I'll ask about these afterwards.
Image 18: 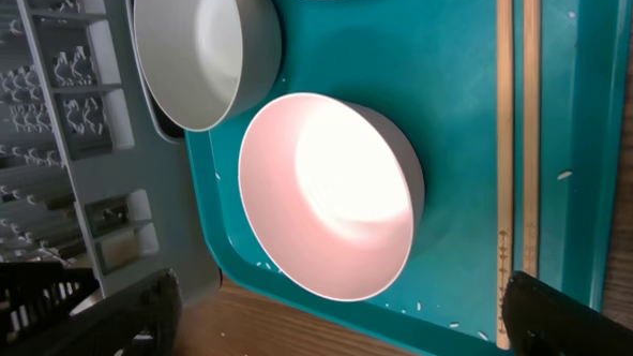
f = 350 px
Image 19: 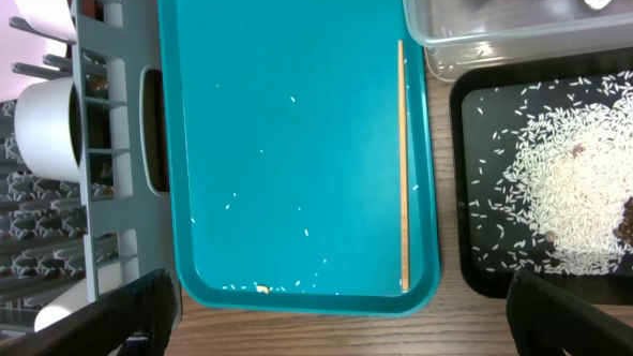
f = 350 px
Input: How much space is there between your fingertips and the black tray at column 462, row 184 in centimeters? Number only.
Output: 25.1
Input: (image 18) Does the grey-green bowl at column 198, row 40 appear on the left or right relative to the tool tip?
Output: left
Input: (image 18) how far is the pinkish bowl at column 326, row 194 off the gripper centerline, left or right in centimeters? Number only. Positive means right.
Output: -1.0
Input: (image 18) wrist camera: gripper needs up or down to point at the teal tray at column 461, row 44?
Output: up
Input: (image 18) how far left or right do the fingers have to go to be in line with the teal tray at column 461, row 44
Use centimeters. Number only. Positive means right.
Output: 6.1
